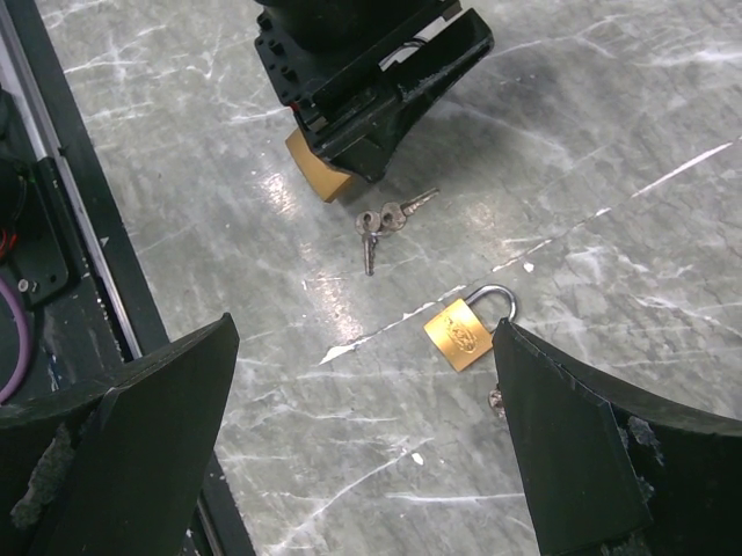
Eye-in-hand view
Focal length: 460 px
Can you tell how far the key at (395, 213) is from the camera? Answer in m.

0.311 meters

How far ahead of the fingertips, along the approach axis, is the brass padlock at (457, 333)? Answer in m.

0.074 meters

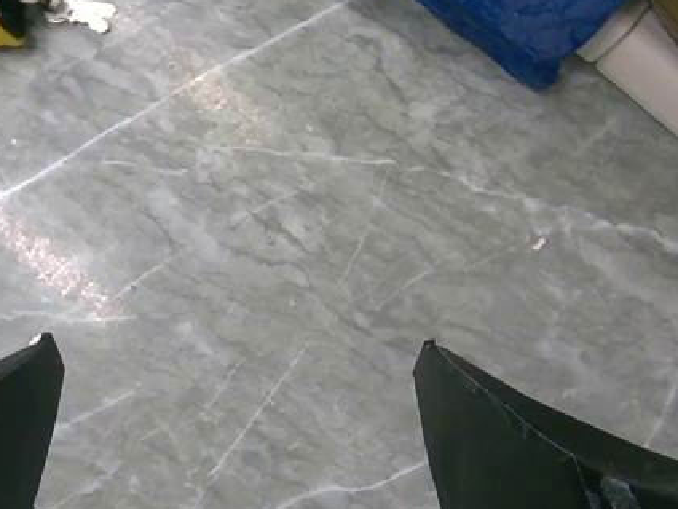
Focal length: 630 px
Can you tell how far the thin metal key is from the camera? Answer in m.

0.329 meters

